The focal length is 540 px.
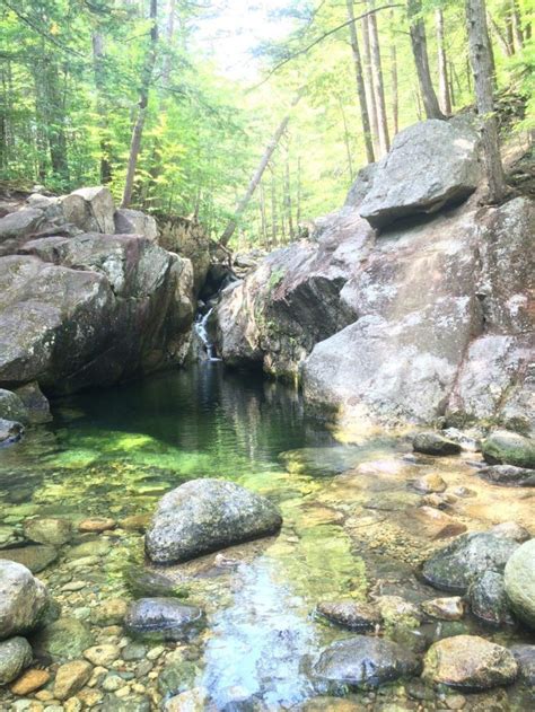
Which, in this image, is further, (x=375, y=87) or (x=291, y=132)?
(x=291, y=132)

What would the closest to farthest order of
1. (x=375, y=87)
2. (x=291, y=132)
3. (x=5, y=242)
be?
(x=5, y=242), (x=375, y=87), (x=291, y=132)

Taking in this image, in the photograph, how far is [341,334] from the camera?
1213cm

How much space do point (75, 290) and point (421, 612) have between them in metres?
10.9

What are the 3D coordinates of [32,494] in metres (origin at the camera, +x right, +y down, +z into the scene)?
(-3.04, 1.79, 7.04)

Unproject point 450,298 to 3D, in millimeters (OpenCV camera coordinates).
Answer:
(3713, -1165, 11031)

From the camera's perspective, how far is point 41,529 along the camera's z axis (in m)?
5.91

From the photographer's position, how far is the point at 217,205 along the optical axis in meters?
26.5

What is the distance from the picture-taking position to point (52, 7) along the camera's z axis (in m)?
11.3

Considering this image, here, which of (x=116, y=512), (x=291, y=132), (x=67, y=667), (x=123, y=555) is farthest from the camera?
(x=291, y=132)

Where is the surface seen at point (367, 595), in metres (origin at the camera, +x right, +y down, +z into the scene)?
(0.81, 1.95, 4.44)

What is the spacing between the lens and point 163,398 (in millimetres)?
14570

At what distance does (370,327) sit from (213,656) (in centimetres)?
893

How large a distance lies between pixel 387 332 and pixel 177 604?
8225 millimetres

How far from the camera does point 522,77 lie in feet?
44.7

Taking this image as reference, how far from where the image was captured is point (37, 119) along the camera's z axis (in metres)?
17.8

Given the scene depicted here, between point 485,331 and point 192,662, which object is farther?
point 485,331

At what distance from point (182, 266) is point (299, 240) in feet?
13.1

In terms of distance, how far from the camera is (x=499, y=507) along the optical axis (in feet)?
20.0

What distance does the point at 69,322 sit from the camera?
12.4 m

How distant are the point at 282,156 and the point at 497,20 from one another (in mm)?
23725

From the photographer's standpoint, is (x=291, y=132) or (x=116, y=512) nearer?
(x=116, y=512)

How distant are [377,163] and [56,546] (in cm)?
1452
